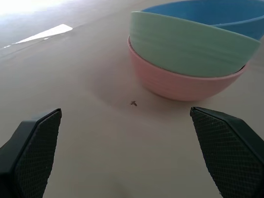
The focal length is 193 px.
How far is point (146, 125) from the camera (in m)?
0.20
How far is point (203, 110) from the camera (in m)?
0.09
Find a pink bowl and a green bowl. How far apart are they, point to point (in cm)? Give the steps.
Pink bowl: at (182, 84), depth ≈ 18.7 cm
Green bowl: at (186, 45), depth ≈ 16.3 cm
Difference in the image plane ≈ 3.2 cm
Depth difference = 18.7 − 16.3 = 2.4 cm
Straight-line distance = √(difference in the image plane² + depth difference²) = √(3.2² + 2.4²) = 4.0 cm
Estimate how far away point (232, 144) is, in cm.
7.0
